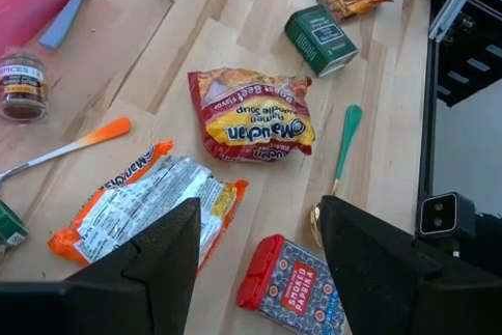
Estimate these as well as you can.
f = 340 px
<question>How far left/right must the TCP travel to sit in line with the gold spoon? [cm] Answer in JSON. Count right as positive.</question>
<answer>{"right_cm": 14.3}</answer>
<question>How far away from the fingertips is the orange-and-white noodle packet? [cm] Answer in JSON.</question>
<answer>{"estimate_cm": 18.9}</answer>
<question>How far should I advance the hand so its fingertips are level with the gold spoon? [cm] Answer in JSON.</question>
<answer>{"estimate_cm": 31.7}</answer>
